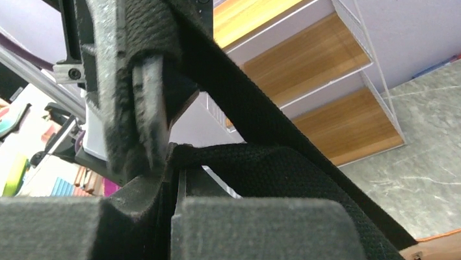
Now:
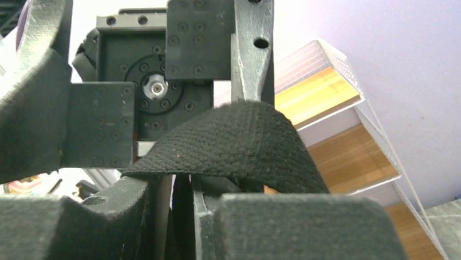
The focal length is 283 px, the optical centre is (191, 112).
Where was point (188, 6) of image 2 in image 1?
out of view
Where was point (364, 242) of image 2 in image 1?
on the gripper
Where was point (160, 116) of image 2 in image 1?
hidden
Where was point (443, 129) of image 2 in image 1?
[414, 10]
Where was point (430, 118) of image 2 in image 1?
[403, 0]
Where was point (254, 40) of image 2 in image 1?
out of view
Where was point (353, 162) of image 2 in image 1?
[326, 54]
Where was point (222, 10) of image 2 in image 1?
out of view
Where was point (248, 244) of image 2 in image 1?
on the gripper
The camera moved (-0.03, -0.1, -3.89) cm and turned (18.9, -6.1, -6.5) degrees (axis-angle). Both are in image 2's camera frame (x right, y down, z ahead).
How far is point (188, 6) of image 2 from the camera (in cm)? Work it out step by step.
Match in image 1: out of view, so can't triangulate
Estimated depth ≈ 16.6 cm
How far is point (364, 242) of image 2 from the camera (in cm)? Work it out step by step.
Match in image 1: it moves with the camera, so can't triangulate
Estimated depth ≈ 3.0 cm
